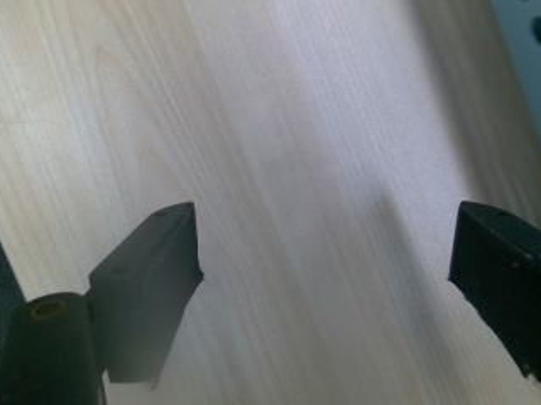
Find the depth of the spot at column 382, row 80. I need it in inches. No need to be exact. -> Approximately 5 inches
The spot at column 49, row 159 is how far from the camera, in inches? No need to be exact. -> Approximately 6 inches
Less than 2 inches between the lens and the spot at column 489, row 264? -> No
Please give distance of the spot at column 382, row 80 from the spot at column 83, row 151. I need it in inches. No need to be exact. -> Approximately 5 inches
